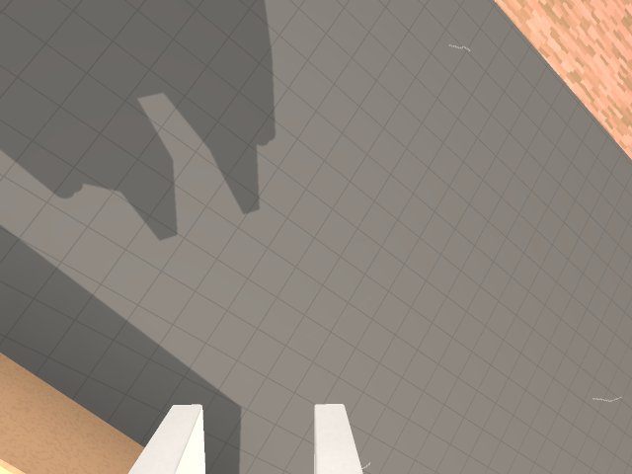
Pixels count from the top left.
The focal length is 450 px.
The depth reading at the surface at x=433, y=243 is 20 cm.
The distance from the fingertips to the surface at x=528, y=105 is 20 cm.
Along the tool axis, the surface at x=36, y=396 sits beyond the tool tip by 4 cm.
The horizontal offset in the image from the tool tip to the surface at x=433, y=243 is 7 cm to the right.
